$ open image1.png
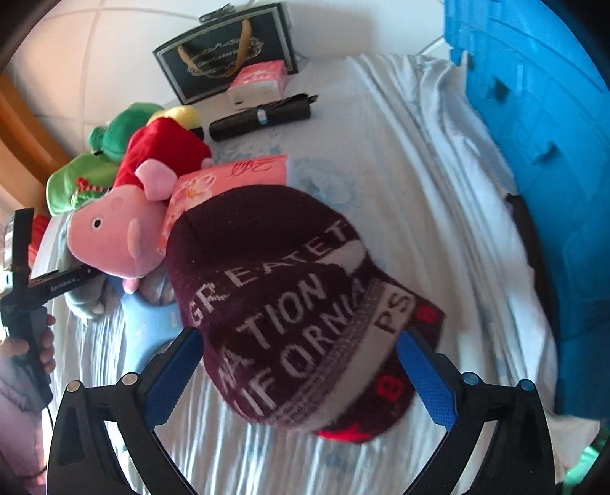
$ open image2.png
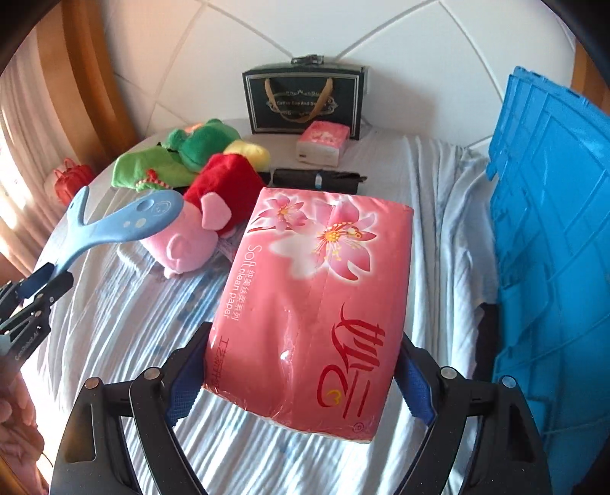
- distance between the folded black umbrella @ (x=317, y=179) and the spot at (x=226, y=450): 16.0 inches.
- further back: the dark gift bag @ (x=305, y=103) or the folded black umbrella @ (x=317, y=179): The dark gift bag.
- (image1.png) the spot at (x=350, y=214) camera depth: 7.4 inches.
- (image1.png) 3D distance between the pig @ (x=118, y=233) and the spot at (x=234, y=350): 6.0 inches.
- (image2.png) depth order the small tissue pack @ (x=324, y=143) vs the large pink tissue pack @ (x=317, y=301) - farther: The small tissue pack.
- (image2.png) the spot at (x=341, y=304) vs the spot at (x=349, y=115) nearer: The spot at (x=341, y=304).
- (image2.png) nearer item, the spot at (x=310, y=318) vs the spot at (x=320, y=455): The spot at (x=310, y=318).
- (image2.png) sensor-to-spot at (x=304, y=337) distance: 3.2 inches.
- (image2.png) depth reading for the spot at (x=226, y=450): 7.7 inches.
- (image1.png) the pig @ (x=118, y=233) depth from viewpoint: 6.0 inches.
